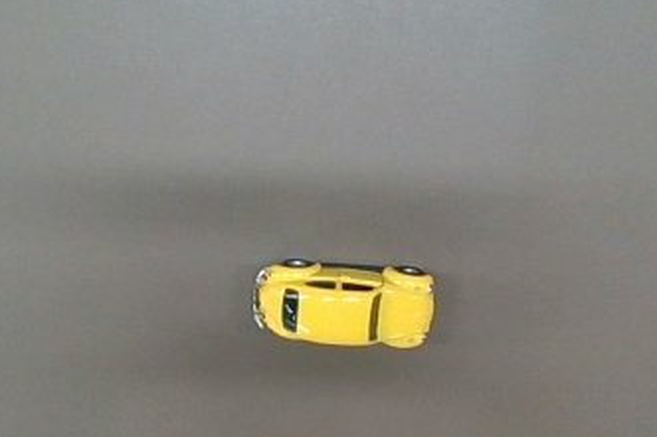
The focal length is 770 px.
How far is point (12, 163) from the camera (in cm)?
45.8
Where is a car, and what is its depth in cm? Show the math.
Location: (333, 303)
Edges: (253, 298), (431, 308)
Size in pixels = √((431 − 253)² + (308 − 298)²) = 178 px
True size ≈ 10.7 cm
Distance = focal length × true size / size in pixels = 770 × 10.7 / 178 = 46.3 cm
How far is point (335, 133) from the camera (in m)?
0.452
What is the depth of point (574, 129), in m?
0.450
